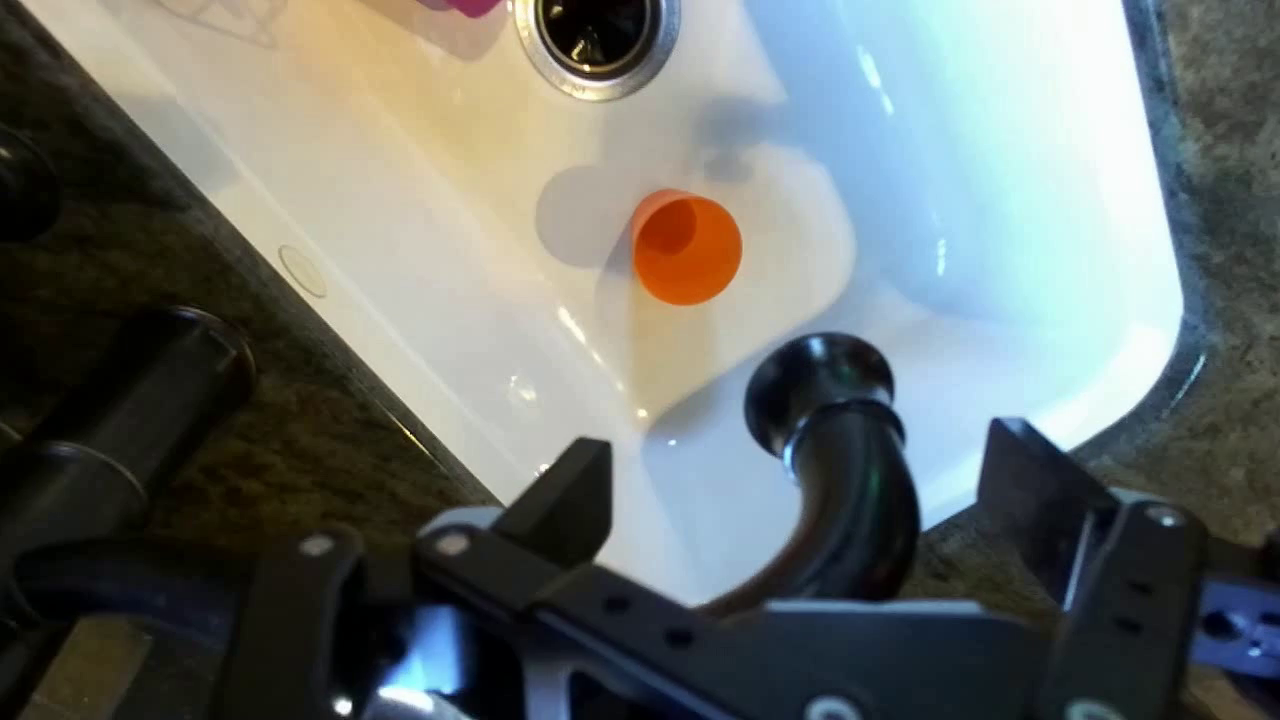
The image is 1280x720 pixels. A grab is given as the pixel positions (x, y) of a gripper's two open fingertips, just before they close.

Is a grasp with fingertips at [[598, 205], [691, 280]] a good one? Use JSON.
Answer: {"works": false, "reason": "finger_hits_object"}

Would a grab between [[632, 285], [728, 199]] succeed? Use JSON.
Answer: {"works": true}

